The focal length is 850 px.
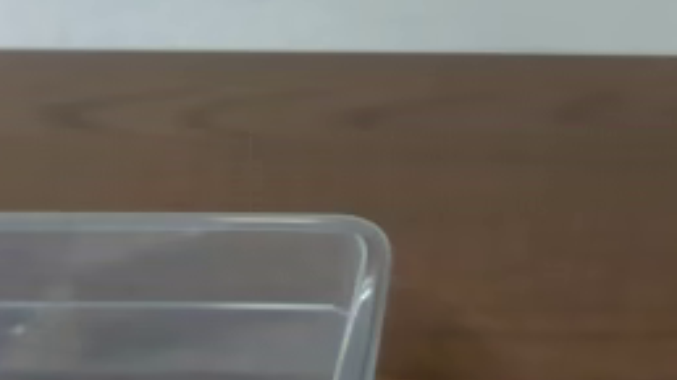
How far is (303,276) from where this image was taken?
27.7 cm

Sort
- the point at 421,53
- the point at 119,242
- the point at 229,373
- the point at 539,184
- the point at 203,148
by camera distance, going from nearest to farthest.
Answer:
the point at 119,242 < the point at 229,373 < the point at 539,184 < the point at 203,148 < the point at 421,53

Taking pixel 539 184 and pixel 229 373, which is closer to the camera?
pixel 229 373

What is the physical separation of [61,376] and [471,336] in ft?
0.51

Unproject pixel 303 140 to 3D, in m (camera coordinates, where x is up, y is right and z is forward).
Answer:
(0.030, -0.019, 0.521)

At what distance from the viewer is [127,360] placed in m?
0.32

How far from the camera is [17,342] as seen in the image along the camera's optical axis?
0.33 metres

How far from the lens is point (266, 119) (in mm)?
550

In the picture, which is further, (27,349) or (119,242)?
(27,349)

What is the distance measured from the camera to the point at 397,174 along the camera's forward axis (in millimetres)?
477

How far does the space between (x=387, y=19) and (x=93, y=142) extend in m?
0.22

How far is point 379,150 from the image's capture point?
49.9 cm

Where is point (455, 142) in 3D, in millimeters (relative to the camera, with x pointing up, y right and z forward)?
(28, 70, 500)

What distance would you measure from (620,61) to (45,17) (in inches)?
17.30

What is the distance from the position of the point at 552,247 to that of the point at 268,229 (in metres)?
0.18

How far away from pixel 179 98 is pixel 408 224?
223 millimetres

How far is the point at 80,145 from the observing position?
542mm

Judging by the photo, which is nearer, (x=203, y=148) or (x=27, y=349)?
(x=27, y=349)

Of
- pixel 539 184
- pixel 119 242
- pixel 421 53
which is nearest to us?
pixel 119 242

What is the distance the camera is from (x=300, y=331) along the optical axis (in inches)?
11.47

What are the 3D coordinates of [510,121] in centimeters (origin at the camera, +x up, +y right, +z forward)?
(4.2, 10.6, 51.5)

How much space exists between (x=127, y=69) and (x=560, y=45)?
12.15 inches

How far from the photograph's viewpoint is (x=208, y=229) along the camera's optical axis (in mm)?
277
